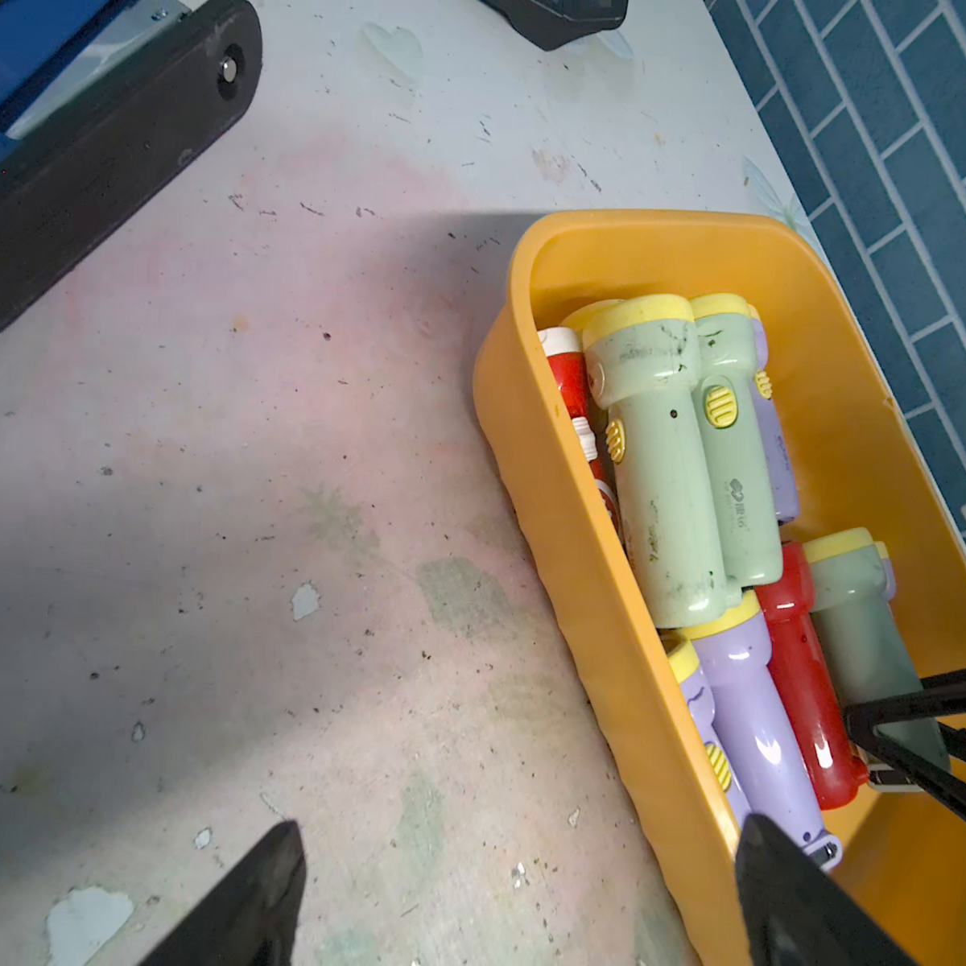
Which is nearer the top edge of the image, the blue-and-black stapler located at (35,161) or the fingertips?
the blue-and-black stapler located at (35,161)

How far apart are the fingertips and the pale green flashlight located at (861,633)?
approximately 9.9 in

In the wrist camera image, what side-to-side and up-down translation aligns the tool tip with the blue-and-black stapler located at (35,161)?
left 5.6 in; up 4.1 in

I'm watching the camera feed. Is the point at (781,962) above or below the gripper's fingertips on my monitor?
below

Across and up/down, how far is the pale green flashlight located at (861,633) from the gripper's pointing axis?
right 6.9 in; down 3.4 in

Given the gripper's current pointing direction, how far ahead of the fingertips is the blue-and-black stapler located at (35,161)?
approximately 4.9 in

